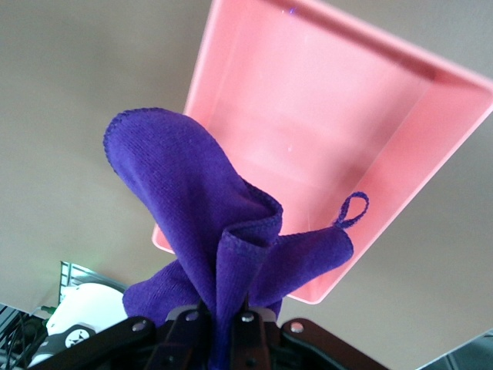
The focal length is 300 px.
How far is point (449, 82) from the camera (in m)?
0.295
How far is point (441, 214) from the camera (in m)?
0.416
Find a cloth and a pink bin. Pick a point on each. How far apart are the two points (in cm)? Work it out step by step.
Cloth: at (219, 223), depth ~ 13.3 cm
Pink bin: at (324, 108), depth ~ 35.7 cm
Difference in the image plane ~ 15.1 cm
Depth difference = 35.7 - 13.3 = 22.4 cm
Total distance = sqrt(difference in the image plane**2 + depth difference**2) = sqrt(15.1**2 + 22.4**2) = 27.0 cm
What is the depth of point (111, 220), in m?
0.516
